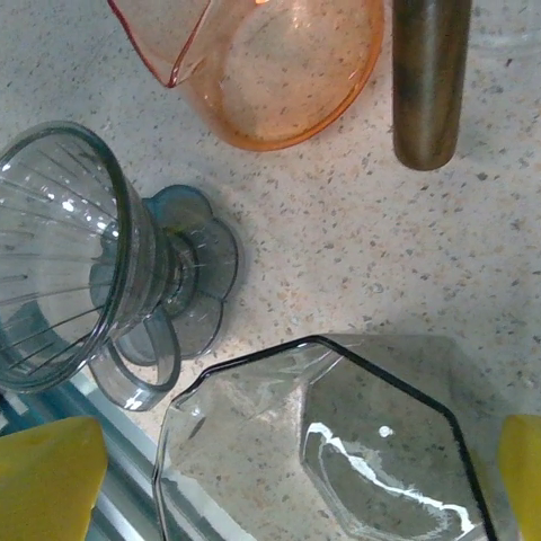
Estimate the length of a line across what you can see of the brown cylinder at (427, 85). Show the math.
Real size ≈ 2.1 cm
Edges: (392, 85), (463, 85)
Apparent size = 463 − 392 = 71 px
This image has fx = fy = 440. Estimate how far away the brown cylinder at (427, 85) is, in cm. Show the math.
Depth = focal length × real size / apparent size = 440 × 2.1 / 71 = 13.0 cm
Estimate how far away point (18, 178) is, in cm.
18.9
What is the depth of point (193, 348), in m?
0.229
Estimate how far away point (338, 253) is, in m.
0.202
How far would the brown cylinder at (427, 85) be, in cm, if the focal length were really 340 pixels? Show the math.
Depth = focal length × real size / apparent size = 340 × 2.1 / 71 = 10.1 cm
